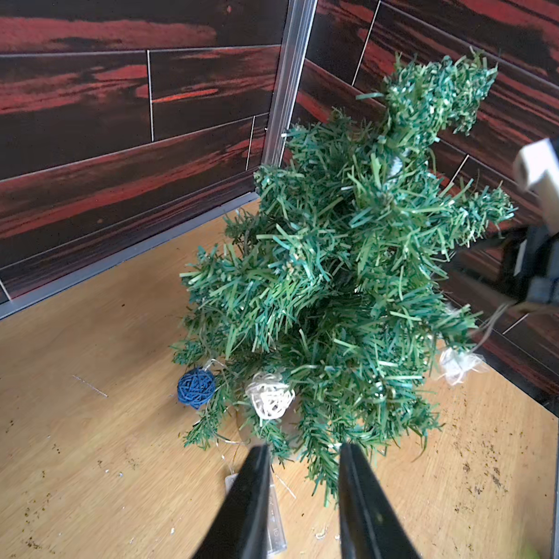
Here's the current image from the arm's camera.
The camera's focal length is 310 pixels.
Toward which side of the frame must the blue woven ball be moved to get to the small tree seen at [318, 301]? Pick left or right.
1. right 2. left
1
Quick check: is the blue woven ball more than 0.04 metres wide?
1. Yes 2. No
2
